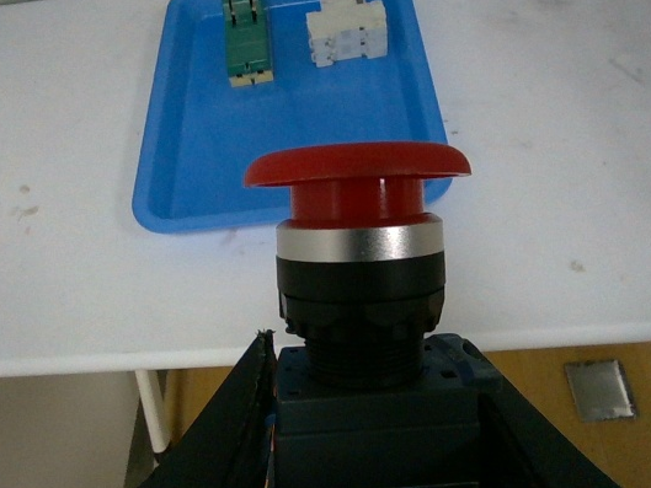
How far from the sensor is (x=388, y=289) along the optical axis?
0.077 meters

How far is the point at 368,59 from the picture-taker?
0.505 m

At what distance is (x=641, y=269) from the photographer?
36.7cm

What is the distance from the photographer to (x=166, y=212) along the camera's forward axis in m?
0.434

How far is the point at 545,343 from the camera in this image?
35.7cm

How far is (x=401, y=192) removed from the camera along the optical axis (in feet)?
0.261

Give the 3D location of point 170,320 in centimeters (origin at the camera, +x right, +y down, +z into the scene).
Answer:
(-12.5, 6.1, 39.2)

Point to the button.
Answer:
[357, 288]

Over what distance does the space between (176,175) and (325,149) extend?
0.414 meters

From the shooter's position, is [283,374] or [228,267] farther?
[228,267]

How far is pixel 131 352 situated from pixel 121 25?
0.419 metres

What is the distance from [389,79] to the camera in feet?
1.601

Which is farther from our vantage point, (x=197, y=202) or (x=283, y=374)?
(x=197, y=202)

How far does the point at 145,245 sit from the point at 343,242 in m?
0.388

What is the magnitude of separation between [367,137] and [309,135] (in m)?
0.055

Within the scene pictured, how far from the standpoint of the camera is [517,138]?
438mm

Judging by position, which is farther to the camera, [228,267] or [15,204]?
[15,204]

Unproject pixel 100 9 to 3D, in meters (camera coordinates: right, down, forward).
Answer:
(-0.288, -0.300, 0.608)
